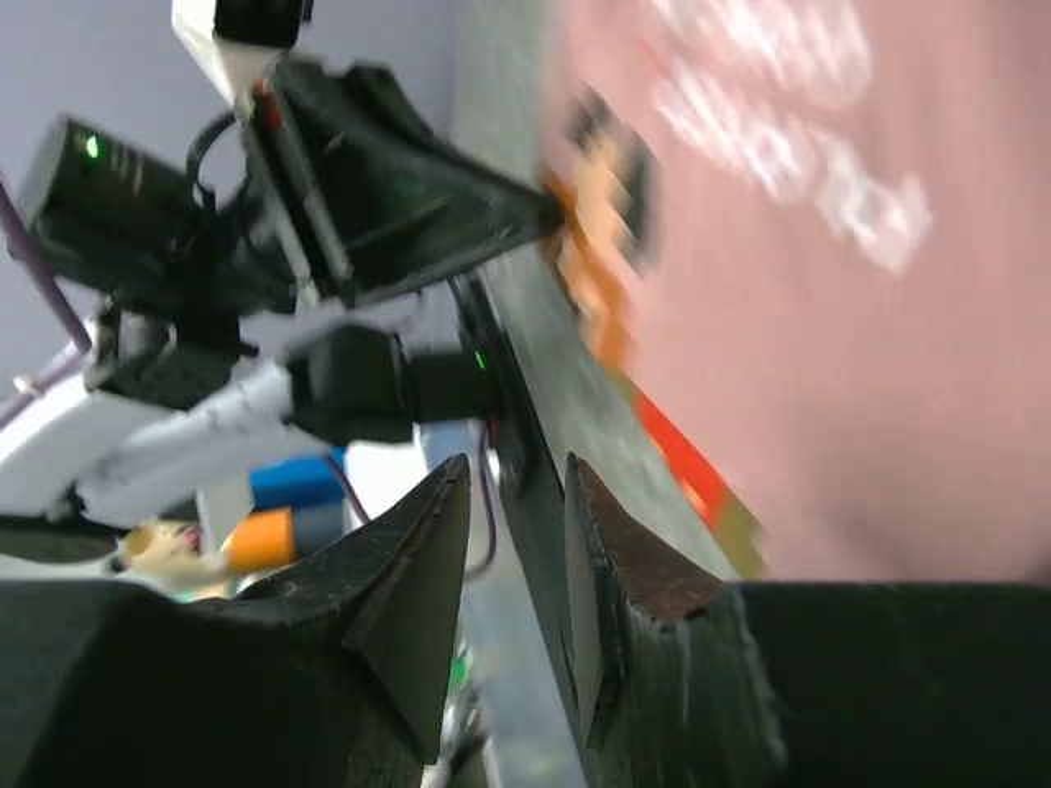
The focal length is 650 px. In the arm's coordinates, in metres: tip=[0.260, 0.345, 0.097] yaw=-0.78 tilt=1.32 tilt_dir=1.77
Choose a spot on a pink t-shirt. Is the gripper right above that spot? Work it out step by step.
Pink t-shirt: pixel (833, 357)
Spot straight below the gripper: (728, 444)
Error right in the picture ≈ 0.030 m
Error up in the picture ≈ 0.030 m
Picture right, in the arm's axes = (cos(yaw), sin(yaw)) = (cos(-0.78), sin(-0.78)) = (0.711, -0.703)
Picture up, in the arm's axes = (-sin(yaw), cos(yaw)) = (0.703, 0.711)
Move = error right × picture right + error up × picture up = 0.030 × (0.711, -0.703) + 0.030 × (0.703, 0.711) = (0.042, 0.000) m
New position = tip + move = (0.260, 0.345) + (0.042, 0.000) = (0.302, 0.345) m
Distance to move = √(0.042² + 0.000²) = 0.042 m
Lined up (within 0.02 m)? 0.042 ≥ 0.02, so no
